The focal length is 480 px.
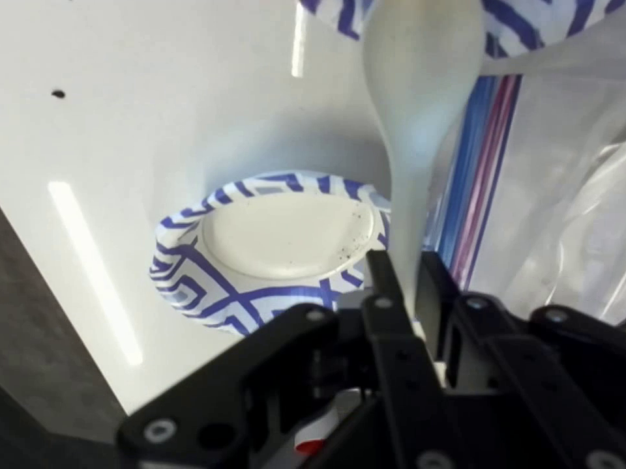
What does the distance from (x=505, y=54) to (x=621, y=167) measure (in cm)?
10.6

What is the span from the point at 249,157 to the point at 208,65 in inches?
2.05

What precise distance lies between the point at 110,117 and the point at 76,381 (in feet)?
9.316

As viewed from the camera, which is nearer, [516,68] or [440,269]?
[440,269]

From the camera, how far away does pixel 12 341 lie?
2.217 meters

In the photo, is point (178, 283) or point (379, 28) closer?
point (379, 28)

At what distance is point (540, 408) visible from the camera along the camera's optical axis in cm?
8.2

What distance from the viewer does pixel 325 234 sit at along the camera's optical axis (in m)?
0.285

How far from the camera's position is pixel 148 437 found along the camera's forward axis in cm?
8.2

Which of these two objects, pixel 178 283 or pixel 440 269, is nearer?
pixel 440 269

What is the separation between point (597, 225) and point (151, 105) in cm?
21.5

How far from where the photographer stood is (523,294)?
0.256 meters

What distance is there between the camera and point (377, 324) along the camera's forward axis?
0.385ft

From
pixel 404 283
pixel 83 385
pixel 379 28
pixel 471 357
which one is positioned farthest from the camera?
pixel 83 385

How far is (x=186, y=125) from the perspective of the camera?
0.716ft

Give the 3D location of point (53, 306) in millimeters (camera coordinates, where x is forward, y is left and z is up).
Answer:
(1988, 1074, -299)

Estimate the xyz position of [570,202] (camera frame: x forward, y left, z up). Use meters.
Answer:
(0.240, -0.129, 0.016)

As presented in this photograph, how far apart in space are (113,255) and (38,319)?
2105 mm

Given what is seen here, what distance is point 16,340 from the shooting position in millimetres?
2218

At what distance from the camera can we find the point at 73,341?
2.239m

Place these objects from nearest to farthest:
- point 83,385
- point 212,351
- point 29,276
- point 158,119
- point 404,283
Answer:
point 404,283 → point 158,119 → point 212,351 → point 29,276 → point 83,385

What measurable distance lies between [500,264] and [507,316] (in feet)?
0.401

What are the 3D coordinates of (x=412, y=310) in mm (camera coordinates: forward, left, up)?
(168, -35, -27)
